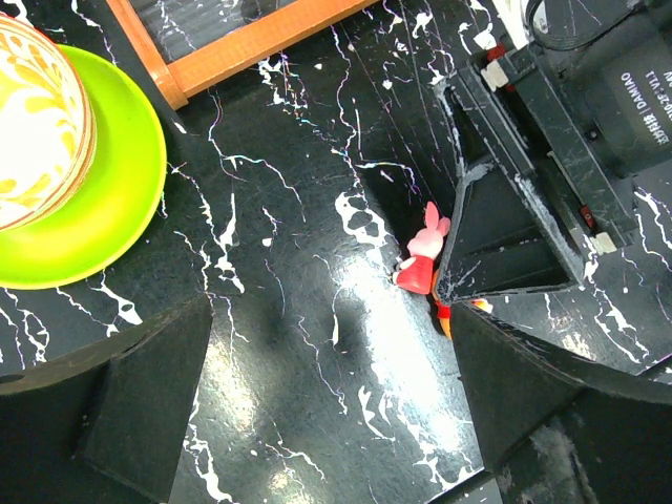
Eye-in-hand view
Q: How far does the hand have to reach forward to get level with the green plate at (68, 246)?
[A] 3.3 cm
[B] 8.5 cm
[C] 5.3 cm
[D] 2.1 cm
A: B
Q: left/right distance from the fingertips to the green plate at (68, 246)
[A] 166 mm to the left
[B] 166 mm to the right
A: A
